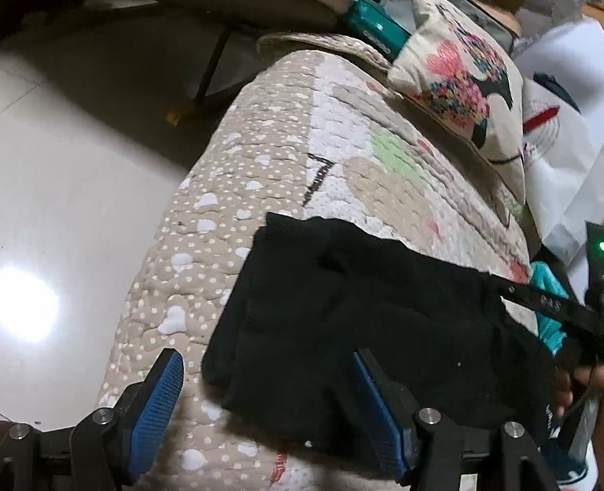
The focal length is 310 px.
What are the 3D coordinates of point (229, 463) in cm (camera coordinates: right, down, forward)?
(-3.2, 10.5, 11.9)

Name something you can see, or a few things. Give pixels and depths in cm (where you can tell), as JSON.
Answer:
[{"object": "white bag", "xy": [568, 158]}, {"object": "quilted bedspread", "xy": [267, 158], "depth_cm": 24.7}]

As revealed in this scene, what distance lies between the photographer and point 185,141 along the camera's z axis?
64.7 centimetres

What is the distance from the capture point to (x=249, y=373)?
0.126 metres

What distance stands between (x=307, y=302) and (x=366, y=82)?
0.415 meters

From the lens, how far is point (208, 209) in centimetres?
20.8

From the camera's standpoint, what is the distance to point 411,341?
0.622ft

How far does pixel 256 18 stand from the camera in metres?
0.419

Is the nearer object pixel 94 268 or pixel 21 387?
pixel 21 387

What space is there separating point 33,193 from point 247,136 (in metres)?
0.437

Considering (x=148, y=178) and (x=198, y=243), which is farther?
(x=148, y=178)

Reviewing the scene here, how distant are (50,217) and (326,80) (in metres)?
0.486

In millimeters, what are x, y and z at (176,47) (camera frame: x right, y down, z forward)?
(-395, -683, 827)

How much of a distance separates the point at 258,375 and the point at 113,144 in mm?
609

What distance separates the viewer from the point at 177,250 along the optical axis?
184 millimetres

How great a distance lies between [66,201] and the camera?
1.401 ft

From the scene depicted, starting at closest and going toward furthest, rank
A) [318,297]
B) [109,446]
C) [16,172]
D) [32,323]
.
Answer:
[109,446] < [318,297] < [32,323] < [16,172]

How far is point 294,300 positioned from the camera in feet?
0.524
